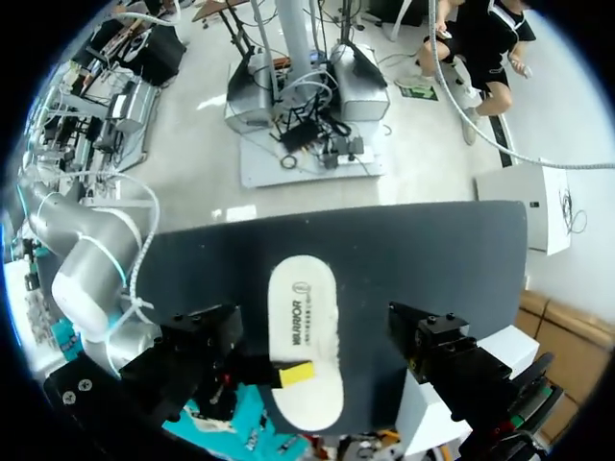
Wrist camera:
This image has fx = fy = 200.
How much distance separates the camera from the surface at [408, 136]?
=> 1010 millimetres
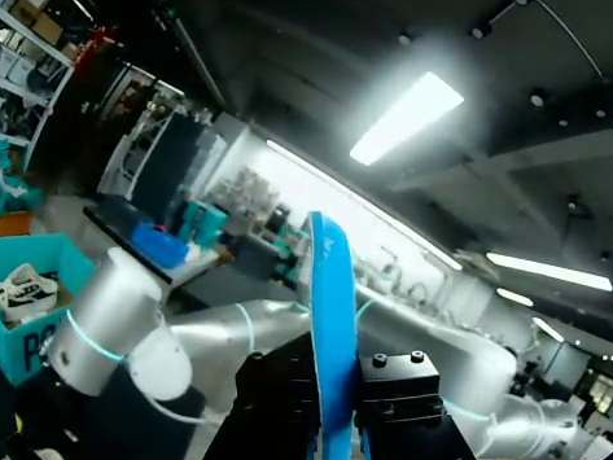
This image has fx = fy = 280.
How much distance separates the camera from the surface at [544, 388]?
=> 2781 millimetres
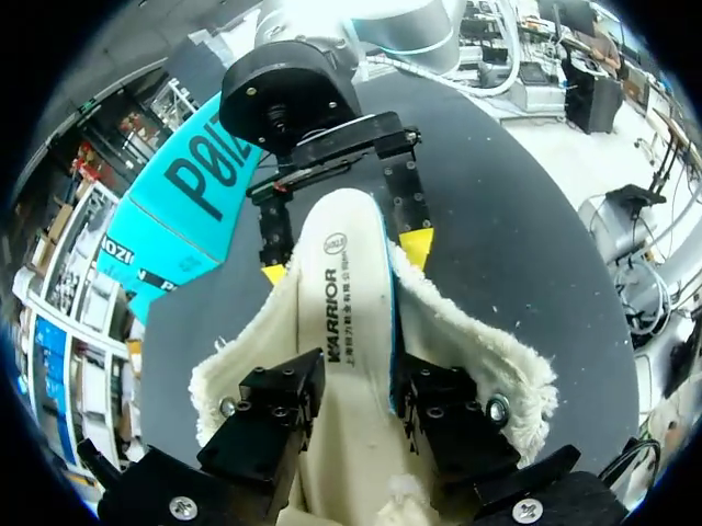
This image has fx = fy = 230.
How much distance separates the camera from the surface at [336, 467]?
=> 94 millimetres
